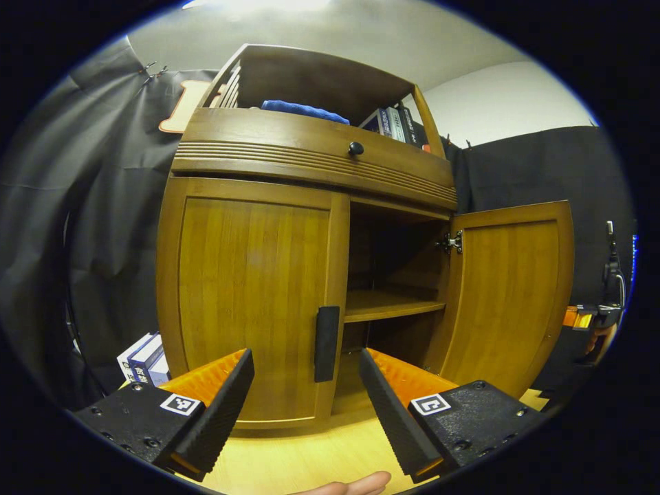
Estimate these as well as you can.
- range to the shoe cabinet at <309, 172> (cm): 29.4
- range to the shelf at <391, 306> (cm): 42.9
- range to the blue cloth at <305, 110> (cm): 33.9
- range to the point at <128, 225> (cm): 47.4
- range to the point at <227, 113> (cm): 26.1
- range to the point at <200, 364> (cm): 22.6
